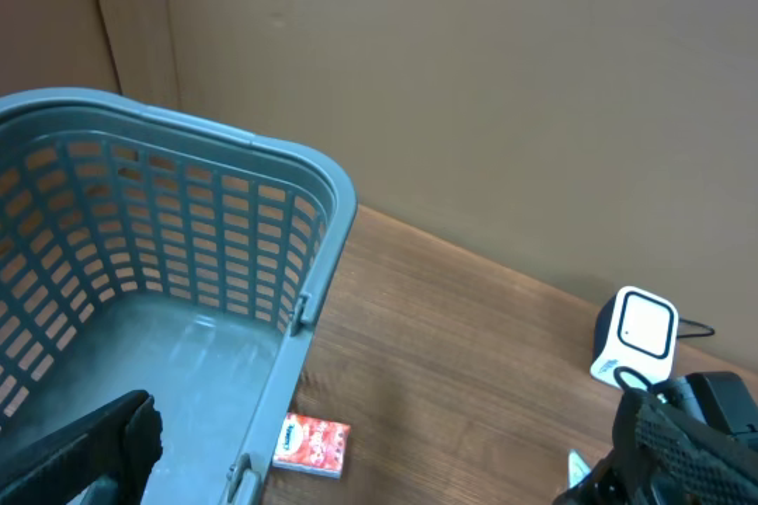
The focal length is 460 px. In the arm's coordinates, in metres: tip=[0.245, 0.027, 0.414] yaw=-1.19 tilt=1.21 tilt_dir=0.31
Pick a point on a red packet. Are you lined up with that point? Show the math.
Red packet: pixel (312, 448)
Spot straight below the gripper: below the image
Gap right in the image ≈ 0.000 m
Gap up in the image ≈ 0.134 m
Image right, in the arm's axes = (cos(yaw), sin(yaw)) = (cos(-1.19), sin(-1.19)) = (0.372, -0.928)
Image up, in the arm's axes = (-sin(yaw), cos(yaw)) = (0.928, 0.372)
Move = gap right × image right + gap up × image up = 0.000 × (0.372, -0.928) + 0.134 × (0.928, 0.372) = (0.124, 0.050) m
New position = tip + move = (0.245, 0.027) + (0.124, 0.050) = (0.369, 0.077) m
Distance to move = √(0.124² + 0.050²) = 0.134 m
Lined up (within 0.02 m)? 0.134 ≥ 0.02, so no
